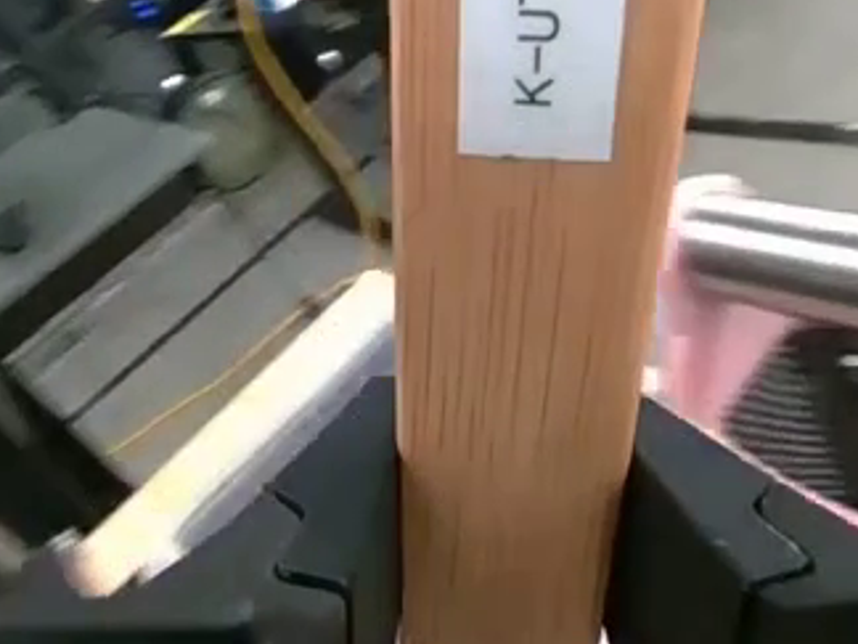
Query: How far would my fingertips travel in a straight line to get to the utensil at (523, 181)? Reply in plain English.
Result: Straight-line range from the fingertips to the utensil at (523, 181): 46 millimetres.
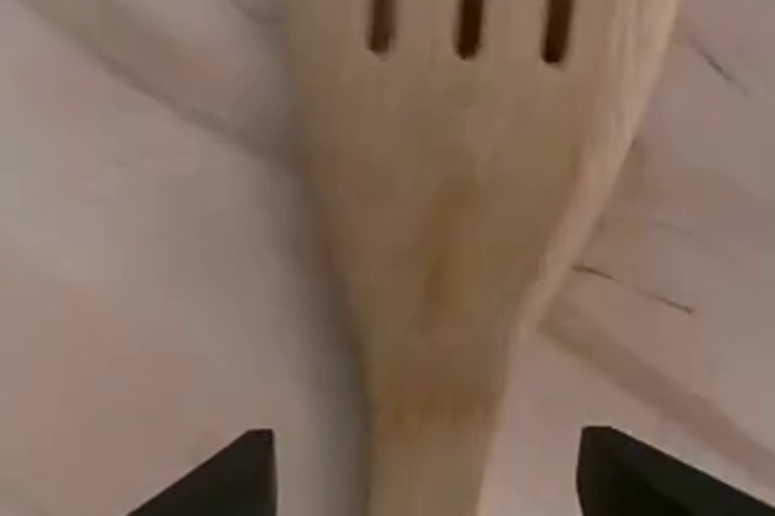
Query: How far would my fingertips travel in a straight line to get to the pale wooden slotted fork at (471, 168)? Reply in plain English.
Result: Straight-line range from the fingertips to the pale wooden slotted fork at (471, 168): 44 millimetres.
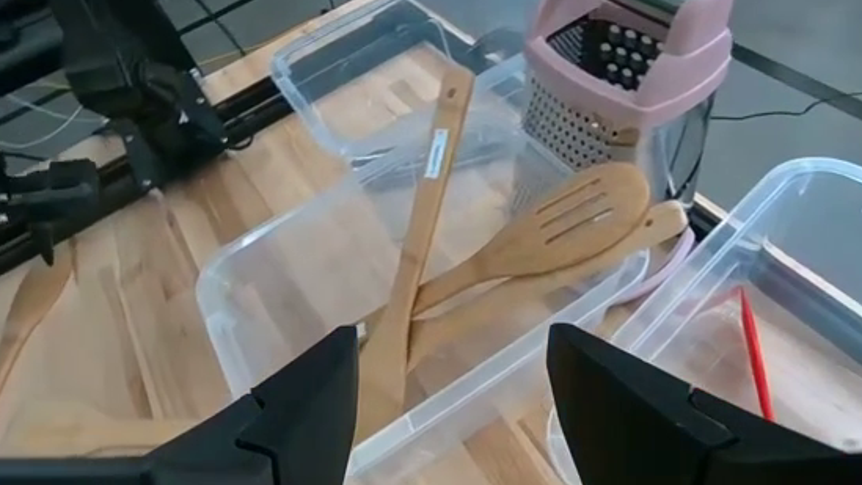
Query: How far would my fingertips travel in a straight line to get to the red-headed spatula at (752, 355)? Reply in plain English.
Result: Straight-line range from the fingertips to the red-headed spatula at (752, 355): 359 millimetres.
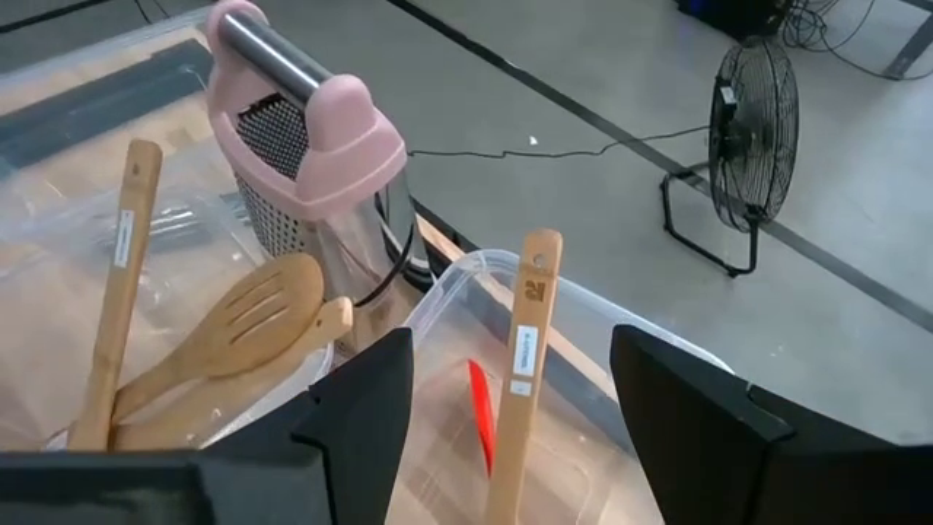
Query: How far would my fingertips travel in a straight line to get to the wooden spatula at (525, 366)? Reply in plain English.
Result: Straight-line range from the fingertips to the wooden spatula at (525, 366): 169 millimetres.
